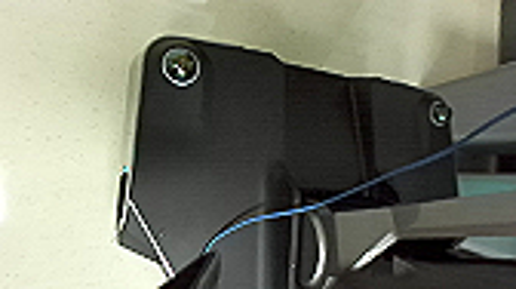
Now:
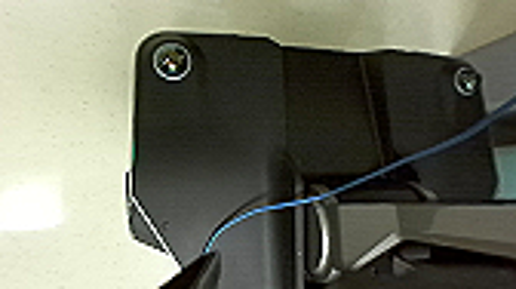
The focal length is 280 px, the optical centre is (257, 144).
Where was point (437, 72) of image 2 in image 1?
[416, 103]
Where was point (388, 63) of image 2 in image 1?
[375, 90]
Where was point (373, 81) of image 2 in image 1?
[361, 105]
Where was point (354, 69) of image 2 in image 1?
[343, 92]
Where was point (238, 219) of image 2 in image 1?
[232, 228]
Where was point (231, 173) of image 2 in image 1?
[231, 183]
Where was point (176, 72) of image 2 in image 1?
[184, 77]
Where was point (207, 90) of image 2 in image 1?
[212, 99]
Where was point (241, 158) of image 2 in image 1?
[240, 168]
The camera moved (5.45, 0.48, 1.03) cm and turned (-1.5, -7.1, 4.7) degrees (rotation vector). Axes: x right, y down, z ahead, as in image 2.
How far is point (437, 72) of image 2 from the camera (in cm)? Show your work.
Match in image 1: (416, 103)
Lens distortion: small
Without the rotation = (416, 103) rotated by (1.5, 7.1, -4.7) degrees = (462, 76)
Disparity in x = 462 - 437 = 25 px
Pixels from centre = 462 - 257 = 205 px
Depth = (focal length · move right - pixels from centre · move ahead) / disparity = (280 · 5.45 - 205 · 1.03) / 25 = (1526 - 211.15) / 25 = 1314.85 / 25 = 52.6 cm
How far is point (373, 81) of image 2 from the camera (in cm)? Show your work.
Match in image 1: (361, 105)
Lens distortion: small
Without the rotation = (361, 105) rotated by (1.5, 7.1, -4.7) degrees = (399, 85)
Disparity in x = 399 - 373 = 26 px
Pixels from centre = 399 - 257 = 142 px
Depth = (focal length · move right - pixels from centre · move ahead) / disparity = (280 · 5.45 - 142 · 1.03) / 26 = (1526 - 146.26) / 26 = 1379.74 / 26 = 53.1 cm
